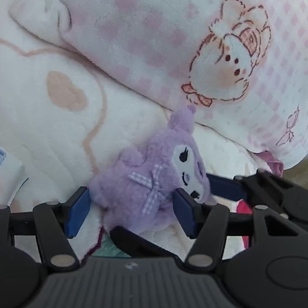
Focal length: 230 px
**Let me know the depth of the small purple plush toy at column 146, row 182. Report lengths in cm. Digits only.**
15.5

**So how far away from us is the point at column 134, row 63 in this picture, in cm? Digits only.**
18.6

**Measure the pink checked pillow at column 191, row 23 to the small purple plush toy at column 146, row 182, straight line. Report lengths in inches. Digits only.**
5.4

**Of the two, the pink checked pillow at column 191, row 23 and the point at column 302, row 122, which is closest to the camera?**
pink checked pillow at column 191, row 23

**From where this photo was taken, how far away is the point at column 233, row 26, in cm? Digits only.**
20.0

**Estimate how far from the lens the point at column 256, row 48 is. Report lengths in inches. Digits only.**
9.0

